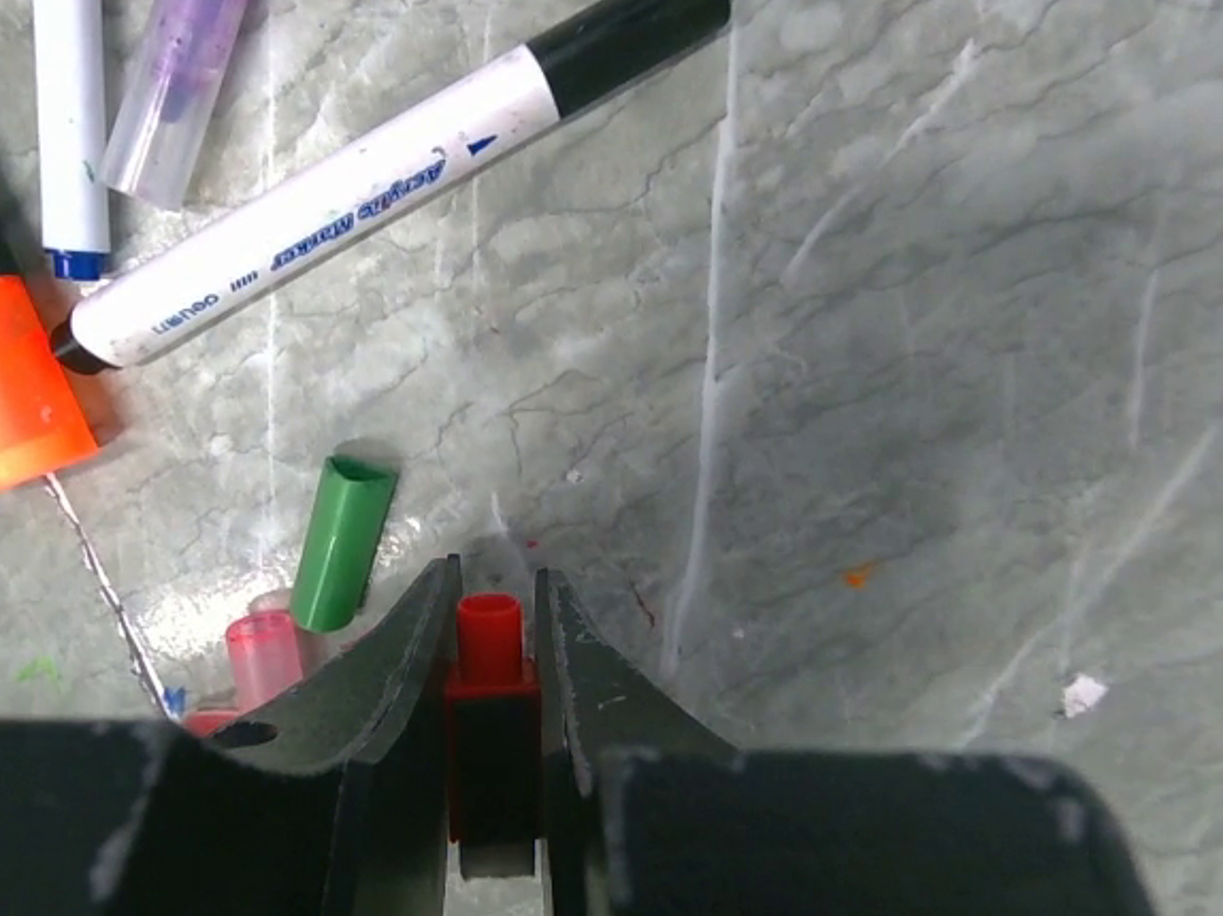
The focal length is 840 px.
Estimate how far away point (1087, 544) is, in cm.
15.4
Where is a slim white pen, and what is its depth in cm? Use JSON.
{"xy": [69, 54], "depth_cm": 12.9}
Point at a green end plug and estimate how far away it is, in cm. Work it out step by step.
Location: (354, 497)
Edge pixels: (315, 632), (363, 462)
Size in the image = √((363 - 315)² + (632 - 462)²) = 177 px
Actual size ≈ 3.2 cm
Distance from the camera = focal length · actual size / size in the image = 840 · 3.2 / 177 = 15.2 cm
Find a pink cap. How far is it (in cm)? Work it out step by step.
Location: (265, 646)
Edge pixels: (230, 665), (299, 653)
Size in the image = √((299 - 230)² + (665 - 653)²) = 70 px
Actual size ≈ 1.3 cm
Distance from the camera = focal length · actual size / size in the image = 840 · 1.3 / 70 = 15.6 cm
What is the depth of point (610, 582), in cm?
15.8
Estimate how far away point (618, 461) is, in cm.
15.2
